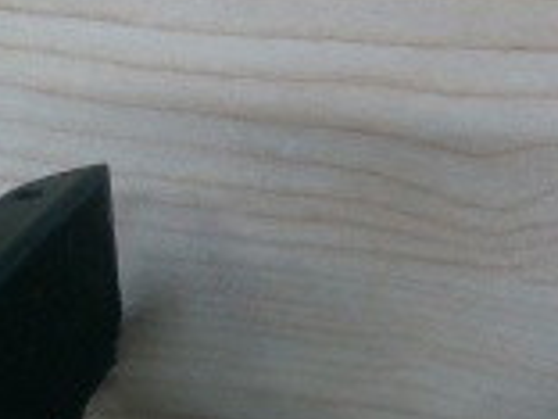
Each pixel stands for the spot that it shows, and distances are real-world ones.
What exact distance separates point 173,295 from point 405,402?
0.112 feet

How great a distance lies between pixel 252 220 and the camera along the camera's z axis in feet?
0.365

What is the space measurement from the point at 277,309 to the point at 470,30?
0.180 feet

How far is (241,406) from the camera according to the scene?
10.1 centimetres

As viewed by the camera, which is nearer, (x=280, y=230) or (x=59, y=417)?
(x=59, y=417)

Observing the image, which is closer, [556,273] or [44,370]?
[44,370]

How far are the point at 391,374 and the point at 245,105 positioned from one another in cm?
4.6

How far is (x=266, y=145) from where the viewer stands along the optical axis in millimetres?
116

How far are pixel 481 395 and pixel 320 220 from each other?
3.2 centimetres

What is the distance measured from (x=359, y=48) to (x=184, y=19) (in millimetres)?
29

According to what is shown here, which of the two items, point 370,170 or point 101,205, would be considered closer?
point 101,205

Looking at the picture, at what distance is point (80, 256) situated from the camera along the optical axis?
0.268ft

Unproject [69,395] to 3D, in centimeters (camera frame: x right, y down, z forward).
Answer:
(-2.1, 1.9, 8.1)

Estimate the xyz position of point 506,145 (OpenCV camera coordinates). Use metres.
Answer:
(0.034, -0.010, 0.113)

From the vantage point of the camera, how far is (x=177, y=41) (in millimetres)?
125

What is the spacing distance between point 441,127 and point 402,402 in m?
0.041

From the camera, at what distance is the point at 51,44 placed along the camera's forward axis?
0.417 feet

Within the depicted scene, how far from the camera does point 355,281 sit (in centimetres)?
10.6

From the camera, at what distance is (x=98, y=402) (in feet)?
0.339

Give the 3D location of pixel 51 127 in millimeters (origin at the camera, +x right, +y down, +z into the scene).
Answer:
(-34, -13, 120)

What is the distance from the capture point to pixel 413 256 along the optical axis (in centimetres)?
10.7
